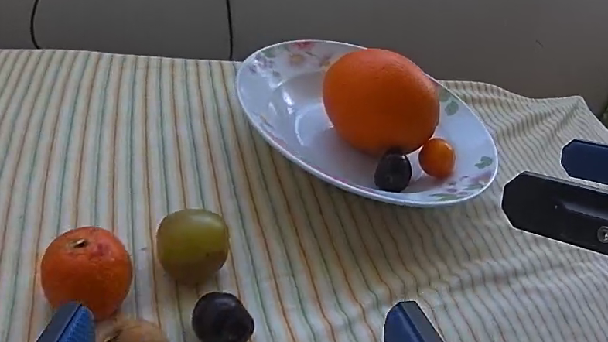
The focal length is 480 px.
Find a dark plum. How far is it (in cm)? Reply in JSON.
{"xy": [223, 320], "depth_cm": 17.4}
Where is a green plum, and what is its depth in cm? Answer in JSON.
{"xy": [193, 245], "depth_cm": 19.7}
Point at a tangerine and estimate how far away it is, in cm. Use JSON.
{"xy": [85, 272], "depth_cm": 17.0}
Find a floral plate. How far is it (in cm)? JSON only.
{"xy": [273, 102], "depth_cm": 29.9}
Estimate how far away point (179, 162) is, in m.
0.27
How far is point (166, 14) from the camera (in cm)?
51.4
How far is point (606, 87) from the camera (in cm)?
68.4
